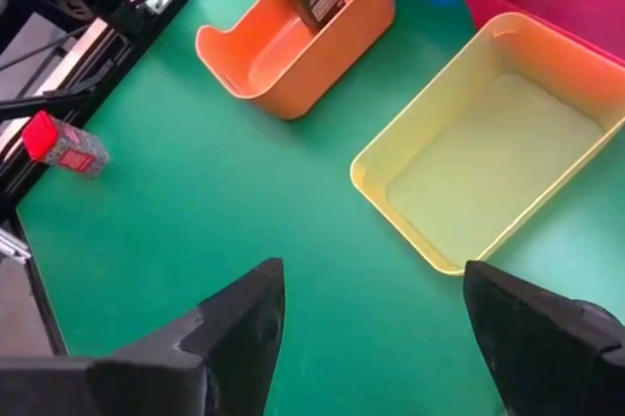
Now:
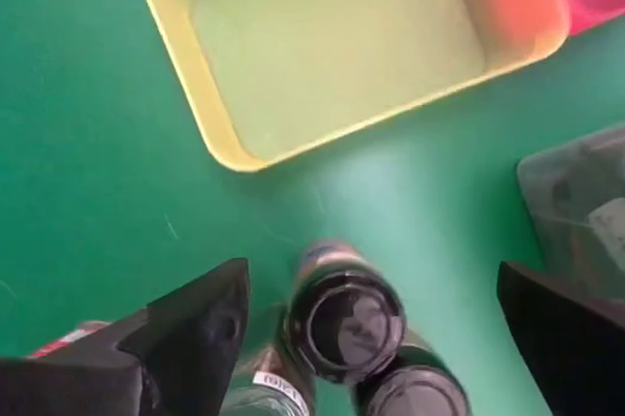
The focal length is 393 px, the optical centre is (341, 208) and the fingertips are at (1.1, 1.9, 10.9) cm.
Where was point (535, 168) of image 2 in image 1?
out of view
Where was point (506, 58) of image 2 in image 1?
[614, 117]
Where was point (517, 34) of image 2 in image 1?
[611, 98]
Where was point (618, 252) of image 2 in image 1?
out of view
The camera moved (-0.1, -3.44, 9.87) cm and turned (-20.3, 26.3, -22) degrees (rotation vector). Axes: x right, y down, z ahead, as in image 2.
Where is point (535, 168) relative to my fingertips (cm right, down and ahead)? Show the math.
Same point in image 1: out of view, so can't triangulate
Depth by eye ≈ 23.9 cm
Right of the camera = (x - centre x) · depth / focal length = (535 - 341) · 23.9 / 393 = 11.8 cm
Down from the camera = (y - centre y) · depth / focal length = (168 - 208) · 23.9 / 393 = -2.4 cm
From the fingertips = (right, down, depth) - fingertips = (11.8, -2.4, 23.9) - (1.1, 1.9, 10.9) = (10.7, -4.3, 13.0) cm
Between the fingers? no
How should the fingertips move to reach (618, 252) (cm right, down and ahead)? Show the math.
Same point in image 1: out of view, so can't triangulate
Depth by eye ≈ 18.8 cm
Right of the camera = (x - centre x) · depth / focal length = (618 - 341) · 18.8 / 393 = 13.3 cm
Down from the camera = (y - centre y) · depth / focal length = (252 - 208) · 18.8 / 393 = 2.1 cm
From the fingertips = (right, down, depth) - fingertips = (13.3, 2.1, 18.8) - (1.1, 1.9, 10.9) = (12.2, 0.2, 7.9) cm
Between the fingers? no
